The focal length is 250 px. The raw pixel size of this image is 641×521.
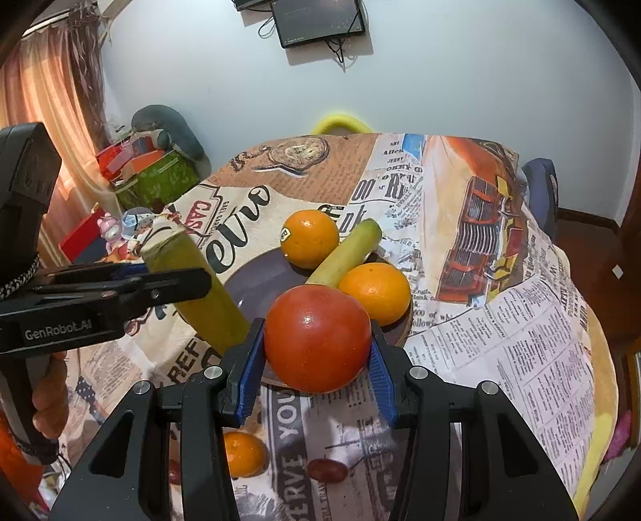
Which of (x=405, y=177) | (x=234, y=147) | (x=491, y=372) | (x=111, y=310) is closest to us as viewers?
(x=111, y=310)

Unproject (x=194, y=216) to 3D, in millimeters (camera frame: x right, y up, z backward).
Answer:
(-224, 93, -425)

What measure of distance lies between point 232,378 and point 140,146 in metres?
1.633

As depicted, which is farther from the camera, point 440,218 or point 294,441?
point 440,218

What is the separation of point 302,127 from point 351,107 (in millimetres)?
282

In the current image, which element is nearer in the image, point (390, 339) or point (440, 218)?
point (390, 339)

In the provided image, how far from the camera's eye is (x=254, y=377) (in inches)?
3.40

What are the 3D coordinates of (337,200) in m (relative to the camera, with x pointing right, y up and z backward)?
(0.039, 0.106, -0.392)

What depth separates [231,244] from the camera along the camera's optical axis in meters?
0.355

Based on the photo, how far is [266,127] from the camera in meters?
1.207

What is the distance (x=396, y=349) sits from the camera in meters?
0.092

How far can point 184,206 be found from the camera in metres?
0.424

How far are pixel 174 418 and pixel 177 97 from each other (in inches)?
68.60

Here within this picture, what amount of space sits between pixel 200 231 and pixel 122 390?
0.291m

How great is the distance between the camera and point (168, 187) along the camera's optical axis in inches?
50.41

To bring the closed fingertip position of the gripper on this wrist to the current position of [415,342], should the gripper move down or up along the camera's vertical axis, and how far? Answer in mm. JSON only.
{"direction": "down", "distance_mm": 30}

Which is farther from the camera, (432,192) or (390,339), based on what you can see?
(432,192)

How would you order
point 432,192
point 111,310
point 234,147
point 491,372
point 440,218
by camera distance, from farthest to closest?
point 234,147 → point 432,192 → point 440,218 → point 491,372 → point 111,310

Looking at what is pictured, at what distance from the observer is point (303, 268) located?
28.0cm

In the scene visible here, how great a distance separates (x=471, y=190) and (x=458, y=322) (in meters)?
0.220

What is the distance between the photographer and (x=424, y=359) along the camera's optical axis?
183 mm

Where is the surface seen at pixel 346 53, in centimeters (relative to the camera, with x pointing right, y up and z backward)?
(15.4, 98.0, -82.6)

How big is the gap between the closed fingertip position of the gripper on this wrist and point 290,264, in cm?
16.9

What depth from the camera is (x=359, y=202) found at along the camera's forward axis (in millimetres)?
370

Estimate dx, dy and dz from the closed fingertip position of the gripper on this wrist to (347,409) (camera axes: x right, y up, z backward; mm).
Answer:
(26, -75, -39)

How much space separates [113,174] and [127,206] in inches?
9.81

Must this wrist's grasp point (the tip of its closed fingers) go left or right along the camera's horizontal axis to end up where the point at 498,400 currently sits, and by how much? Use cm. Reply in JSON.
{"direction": "right", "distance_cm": 5.9}
